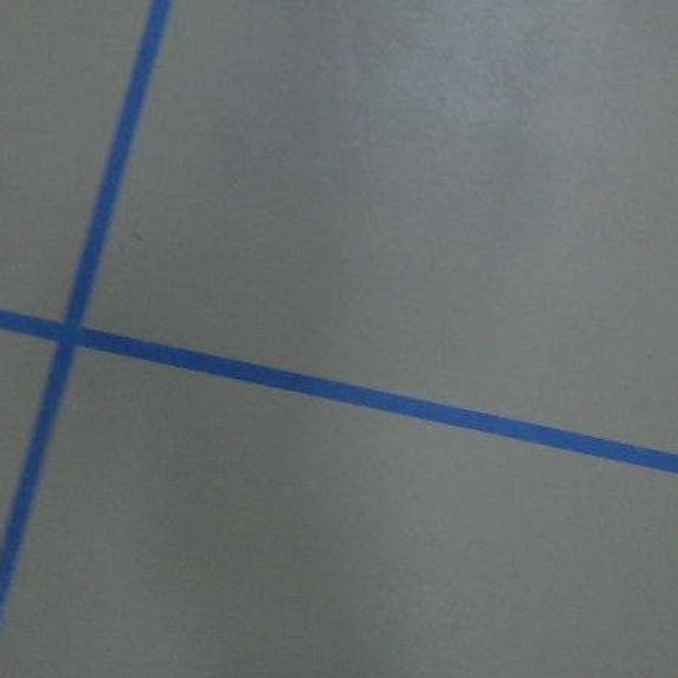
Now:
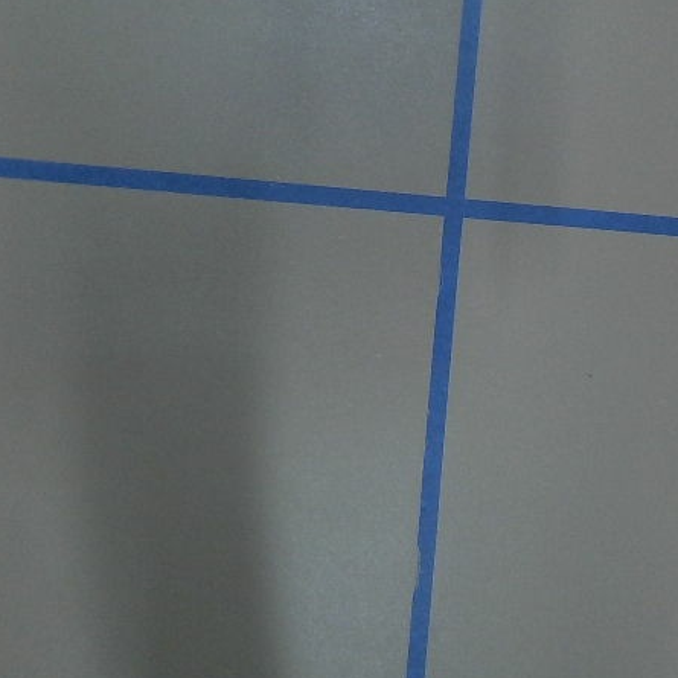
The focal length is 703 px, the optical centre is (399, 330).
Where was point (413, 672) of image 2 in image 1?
out of view
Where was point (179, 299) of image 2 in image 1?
[525, 543]
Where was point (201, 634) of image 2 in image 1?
out of view
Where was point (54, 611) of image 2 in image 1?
out of view
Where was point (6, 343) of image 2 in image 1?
[357, 565]
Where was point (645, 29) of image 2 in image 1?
out of view
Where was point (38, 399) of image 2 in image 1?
[378, 624]
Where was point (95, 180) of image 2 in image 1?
[465, 420]
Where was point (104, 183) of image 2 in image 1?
[473, 424]
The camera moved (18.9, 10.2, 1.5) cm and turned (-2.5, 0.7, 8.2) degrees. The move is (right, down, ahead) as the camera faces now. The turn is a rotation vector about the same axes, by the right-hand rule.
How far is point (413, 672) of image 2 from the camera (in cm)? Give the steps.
Same point in image 1: out of view, so can't triangulate
Estimated depth ≈ 37.7 cm
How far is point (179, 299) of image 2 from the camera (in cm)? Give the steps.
Same point in image 1: (525, 543)
Lens distortion: small
Without the rotation = (525, 543) rotated by (2.5, -0.7, -8.2) degrees = (541, 490)
Parallax in x = 541 - 179 = 362 px
Pixels from centre = 541 - 399 = 142 px
Depth = (focal length * move right - pixels from centre * move ahead) / parallax = (703 * 18.9 - 142 * 1.5) / 362 = (13286.7 - 213) / 362 = 13073.7 / 362 = 36.1 cm
